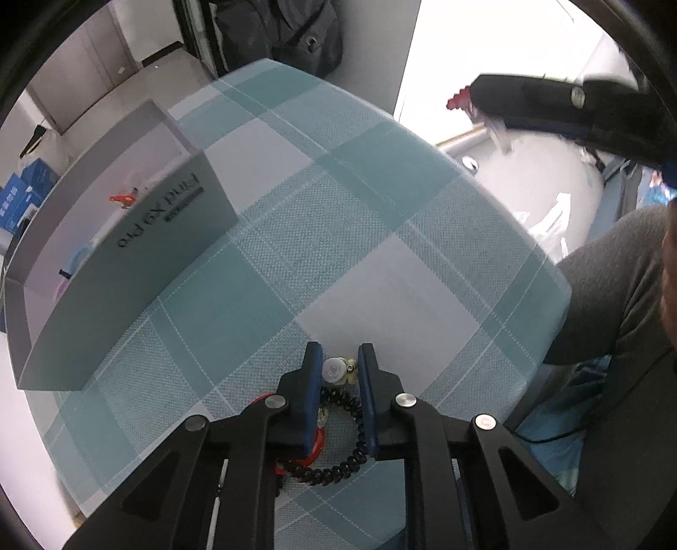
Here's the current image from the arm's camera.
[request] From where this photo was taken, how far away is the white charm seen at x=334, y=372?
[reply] 11.7cm
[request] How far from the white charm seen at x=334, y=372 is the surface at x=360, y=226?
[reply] 8.2cm
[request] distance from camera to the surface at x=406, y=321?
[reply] 13.3cm
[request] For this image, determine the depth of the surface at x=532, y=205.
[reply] 72.6cm
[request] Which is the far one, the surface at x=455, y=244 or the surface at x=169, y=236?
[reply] the surface at x=455, y=244
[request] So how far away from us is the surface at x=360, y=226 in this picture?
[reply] 14.6cm
